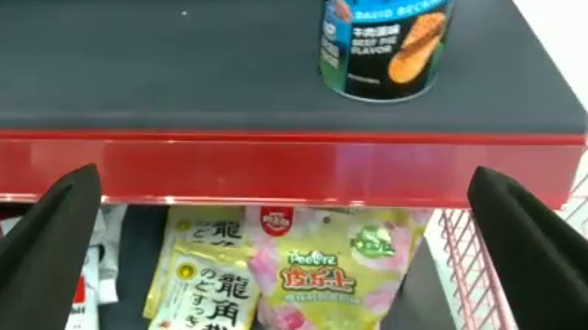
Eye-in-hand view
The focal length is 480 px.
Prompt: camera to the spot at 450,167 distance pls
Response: 25.9 centimeters.

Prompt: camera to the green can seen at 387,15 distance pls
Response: 23.0 centimeters.

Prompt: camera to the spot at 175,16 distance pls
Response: 33.3 centimeters.

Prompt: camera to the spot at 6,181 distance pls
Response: 24.9 centimeters.

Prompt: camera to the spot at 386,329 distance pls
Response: 61.9 centimeters.

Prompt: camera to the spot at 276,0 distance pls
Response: 35.3 centimeters.

